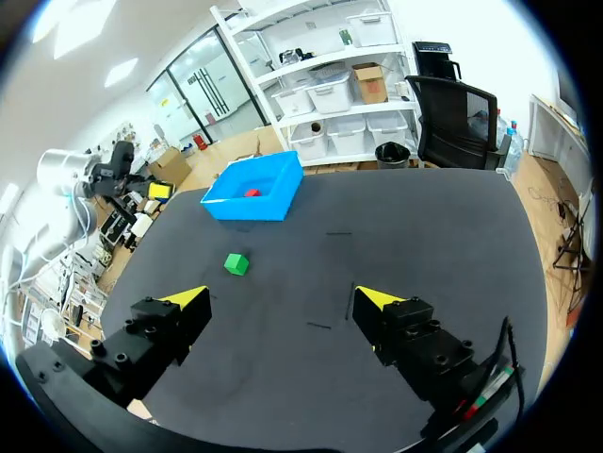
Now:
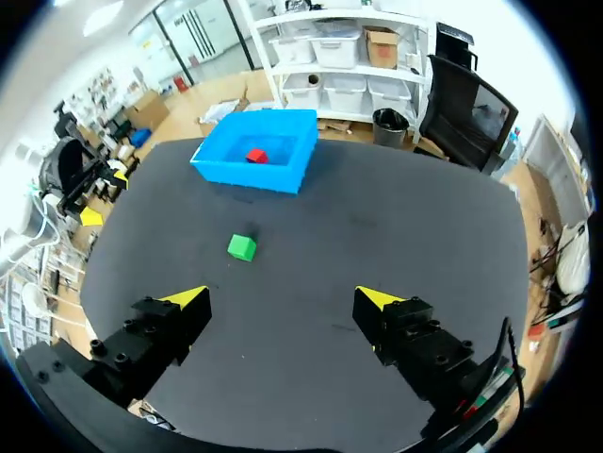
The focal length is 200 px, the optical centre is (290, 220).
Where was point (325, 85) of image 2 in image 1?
[328, 131]
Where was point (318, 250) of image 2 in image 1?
[298, 261]
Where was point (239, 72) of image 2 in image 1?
[253, 128]
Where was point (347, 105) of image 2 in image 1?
[351, 147]
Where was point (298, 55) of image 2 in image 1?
[299, 105]
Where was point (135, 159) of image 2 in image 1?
[159, 212]
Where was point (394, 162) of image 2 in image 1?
[370, 180]
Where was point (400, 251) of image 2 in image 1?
[375, 253]
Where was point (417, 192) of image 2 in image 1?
[392, 199]
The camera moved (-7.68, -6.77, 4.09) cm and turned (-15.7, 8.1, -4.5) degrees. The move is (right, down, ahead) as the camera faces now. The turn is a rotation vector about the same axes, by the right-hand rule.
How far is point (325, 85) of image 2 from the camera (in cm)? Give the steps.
Match in image 1: (328, 131)
Lens distortion: too large to triangulate
Estimated depth ≈ 119.9 cm
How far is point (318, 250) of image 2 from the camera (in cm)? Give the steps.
Match in image 1: (298, 261)
Lens distortion: small
Without the rotation = (298, 261) rotated by (15.7, -8.1, 4.5) degrees = (269, 205)
Parallax in x = 269 − 318 = -49 px
Pixels from centre = 269 − 290 = -21 px
Depth = (focal length × move right − pixels from centre × move ahead) / parallax = (200 × (-7.68) − (-21) × 4.09) / (-49) = (-1536 − (-85.89)) / (-49) = -1450.11 / (-49) = 29.6 cm
